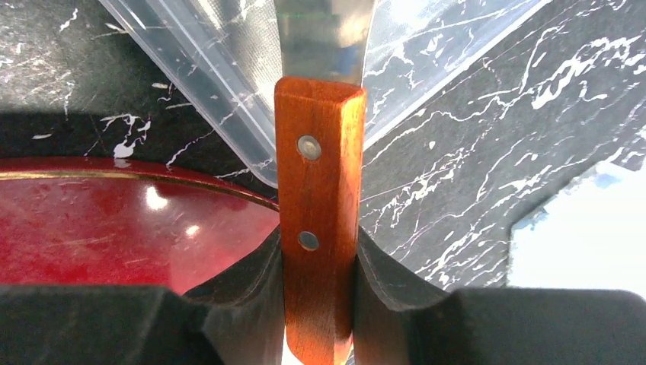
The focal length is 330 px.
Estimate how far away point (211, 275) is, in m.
0.170
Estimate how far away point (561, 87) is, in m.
0.235
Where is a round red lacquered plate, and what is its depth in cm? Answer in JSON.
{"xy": [110, 220], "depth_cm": 12.9}
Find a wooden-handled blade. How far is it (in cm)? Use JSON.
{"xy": [319, 106], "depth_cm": 7.7}
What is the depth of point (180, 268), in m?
0.159
